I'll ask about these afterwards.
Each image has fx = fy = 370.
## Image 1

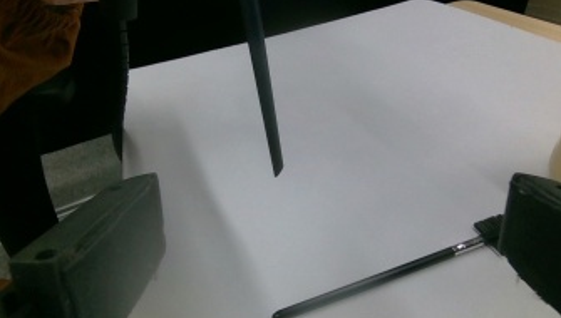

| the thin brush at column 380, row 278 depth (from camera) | 21 cm |
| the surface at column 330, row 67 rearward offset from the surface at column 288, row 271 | 22 cm |
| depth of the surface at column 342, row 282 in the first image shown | 21 cm |
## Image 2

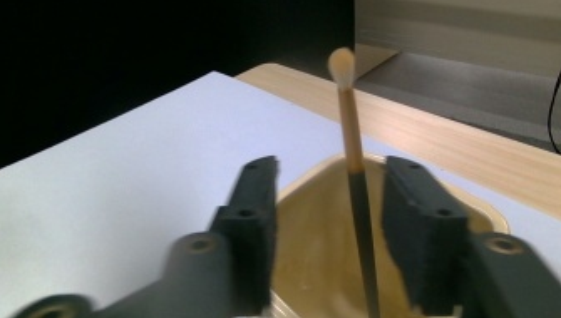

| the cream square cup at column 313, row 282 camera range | 19 cm |
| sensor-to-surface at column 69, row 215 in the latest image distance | 35 cm |
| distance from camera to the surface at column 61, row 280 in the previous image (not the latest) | 5 cm |
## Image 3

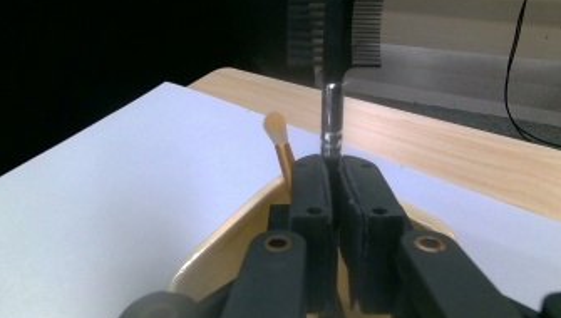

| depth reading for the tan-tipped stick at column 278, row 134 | 15 cm |
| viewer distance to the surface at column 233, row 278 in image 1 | 23 cm |
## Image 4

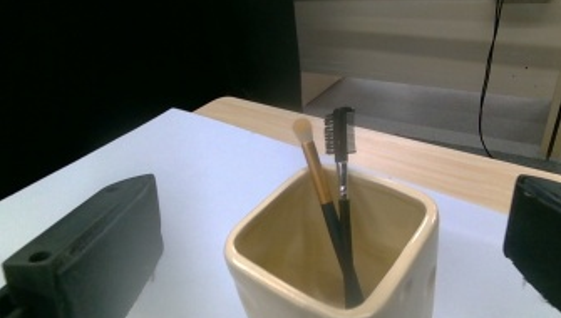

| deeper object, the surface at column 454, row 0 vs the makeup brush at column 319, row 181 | The surface at column 454, row 0 |
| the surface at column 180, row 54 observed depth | 104 cm |
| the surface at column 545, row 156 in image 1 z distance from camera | 27 cm |
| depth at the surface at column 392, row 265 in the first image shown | 22 cm |
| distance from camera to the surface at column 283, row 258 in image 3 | 6 cm |
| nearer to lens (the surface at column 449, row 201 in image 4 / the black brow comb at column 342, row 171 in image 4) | The black brow comb at column 342, row 171 in image 4 |
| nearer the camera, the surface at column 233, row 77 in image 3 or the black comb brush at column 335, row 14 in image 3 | The black comb brush at column 335, row 14 in image 3 |
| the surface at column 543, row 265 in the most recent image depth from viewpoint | 7 cm |
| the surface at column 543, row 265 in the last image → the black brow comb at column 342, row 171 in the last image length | 13 cm |
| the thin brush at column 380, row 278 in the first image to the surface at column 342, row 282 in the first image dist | 2 cm |
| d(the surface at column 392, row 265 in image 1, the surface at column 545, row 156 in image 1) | 16 cm |
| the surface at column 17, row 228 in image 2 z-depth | 35 cm |
